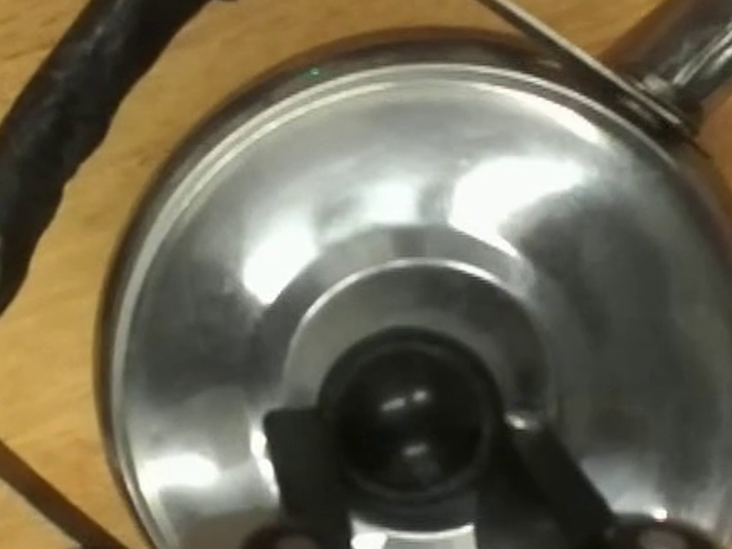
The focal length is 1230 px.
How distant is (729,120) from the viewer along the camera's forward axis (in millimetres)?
259

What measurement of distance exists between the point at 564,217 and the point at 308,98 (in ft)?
0.13

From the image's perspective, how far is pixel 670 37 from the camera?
0.18 m

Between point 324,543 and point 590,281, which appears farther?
point 590,281

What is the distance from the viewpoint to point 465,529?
176 mm

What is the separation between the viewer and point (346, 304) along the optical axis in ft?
0.58

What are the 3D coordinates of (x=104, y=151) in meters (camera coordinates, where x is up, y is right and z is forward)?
(0.026, -0.056, 0.263)

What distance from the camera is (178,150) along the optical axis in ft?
0.62

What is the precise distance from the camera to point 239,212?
179 mm

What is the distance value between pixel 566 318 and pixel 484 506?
0.03 meters

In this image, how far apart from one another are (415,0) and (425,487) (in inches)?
4.92

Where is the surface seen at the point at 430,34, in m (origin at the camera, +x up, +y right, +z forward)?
(0.035, 0.009, 0.185)

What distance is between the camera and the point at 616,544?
0.447ft

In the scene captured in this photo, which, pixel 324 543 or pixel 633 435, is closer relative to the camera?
pixel 324 543

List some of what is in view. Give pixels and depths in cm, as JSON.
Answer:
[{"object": "round silver lid", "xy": [618, 309], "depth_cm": 17.6}]

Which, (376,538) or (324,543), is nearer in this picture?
(324,543)

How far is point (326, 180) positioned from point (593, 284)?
0.130ft

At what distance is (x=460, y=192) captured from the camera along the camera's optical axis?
17.6cm
